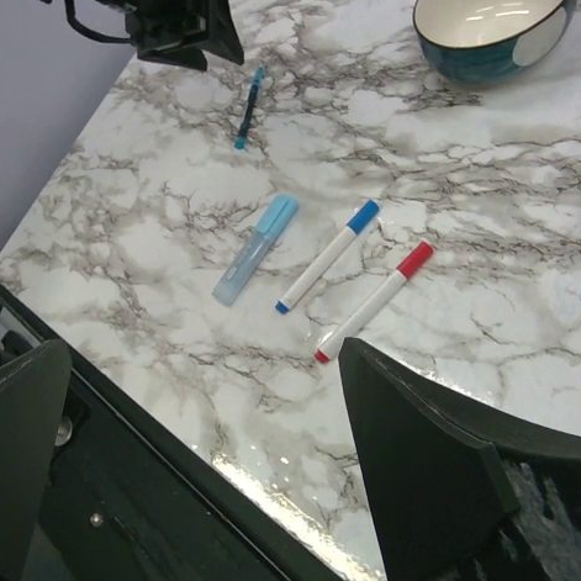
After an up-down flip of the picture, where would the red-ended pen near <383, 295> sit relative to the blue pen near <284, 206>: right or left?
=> Right
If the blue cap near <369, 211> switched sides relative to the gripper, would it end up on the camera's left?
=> Yes
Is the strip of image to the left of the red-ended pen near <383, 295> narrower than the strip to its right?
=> No
